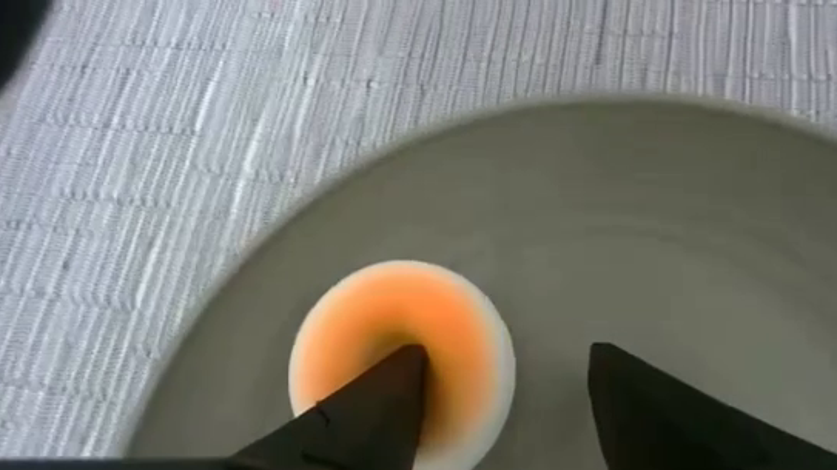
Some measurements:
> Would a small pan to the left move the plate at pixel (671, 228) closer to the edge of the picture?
Yes.
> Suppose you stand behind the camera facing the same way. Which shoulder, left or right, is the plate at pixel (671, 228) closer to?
Right.
